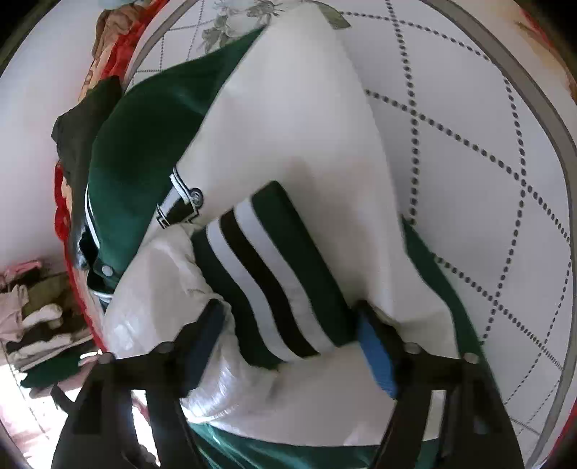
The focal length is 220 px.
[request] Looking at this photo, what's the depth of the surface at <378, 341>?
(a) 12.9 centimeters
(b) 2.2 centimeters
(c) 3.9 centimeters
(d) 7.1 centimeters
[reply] d
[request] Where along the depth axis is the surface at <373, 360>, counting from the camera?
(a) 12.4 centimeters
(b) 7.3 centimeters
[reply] b
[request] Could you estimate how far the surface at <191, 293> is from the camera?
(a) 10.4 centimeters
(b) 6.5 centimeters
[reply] a
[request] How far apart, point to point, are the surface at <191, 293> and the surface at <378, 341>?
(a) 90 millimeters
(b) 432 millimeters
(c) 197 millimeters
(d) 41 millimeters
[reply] a
